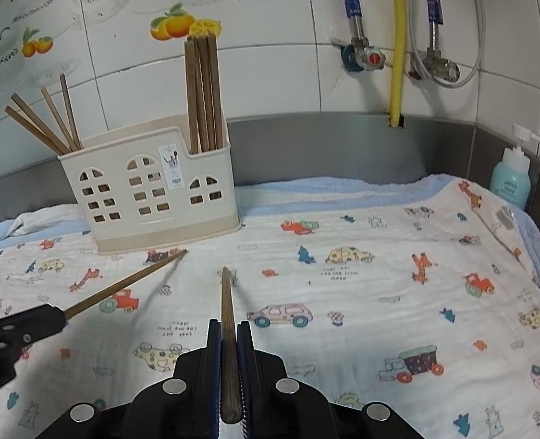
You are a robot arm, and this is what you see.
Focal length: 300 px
Along the viewing direction, how far away is the point at (108, 323)? Tell me briefly.

Along the camera's viewing axis, the point at (108, 323) is 23.9 cm out.

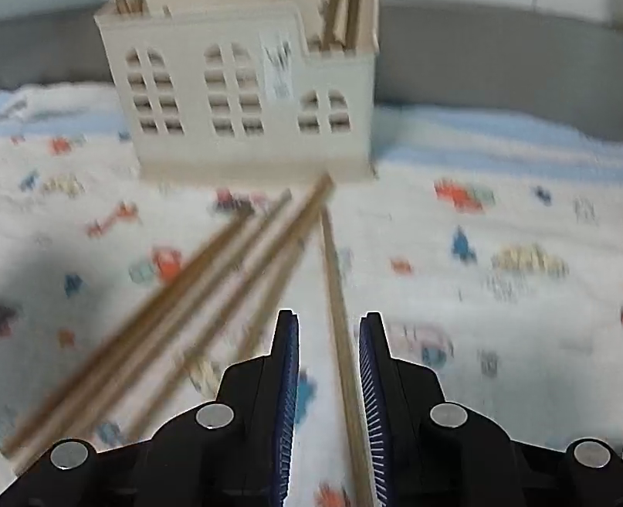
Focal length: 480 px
Along the viewing direction, how far away is the point at (611, 352)? Tell me briefly.

Along the camera's viewing axis, the point at (611, 352) is 24.2 cm out.

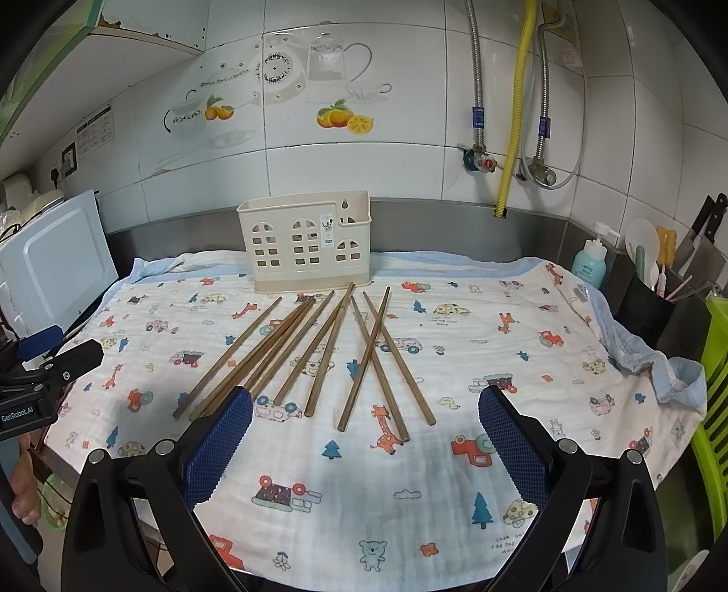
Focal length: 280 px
Along the viewing direction, how far away is the point at (173, 330)? Tell me briefly.

Along the camera's viewing axis, the point at (173, 330) is 35.5 cm out.

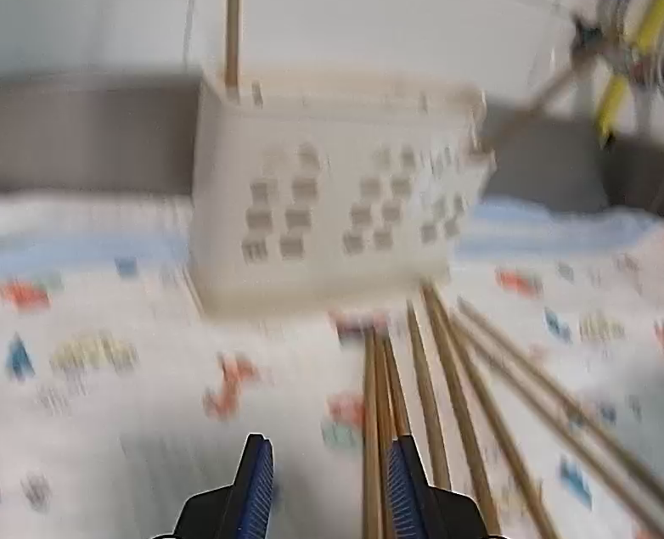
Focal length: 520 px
Along the viewing direction, how far away is the point at (173, 349)? Tell me briefly.

Along the camera's viewing axis, the point at (173, 349) is 28.8 cm out.

